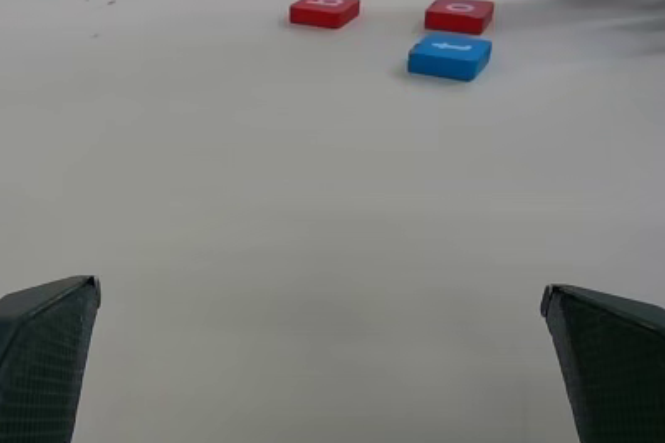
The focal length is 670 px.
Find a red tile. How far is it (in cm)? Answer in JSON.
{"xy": [319, 9], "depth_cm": 36.0}
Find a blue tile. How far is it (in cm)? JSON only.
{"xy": [442, 54], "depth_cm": 29.2}
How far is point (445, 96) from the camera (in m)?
0.280
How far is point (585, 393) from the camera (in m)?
0.090
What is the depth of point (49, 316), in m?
0.081
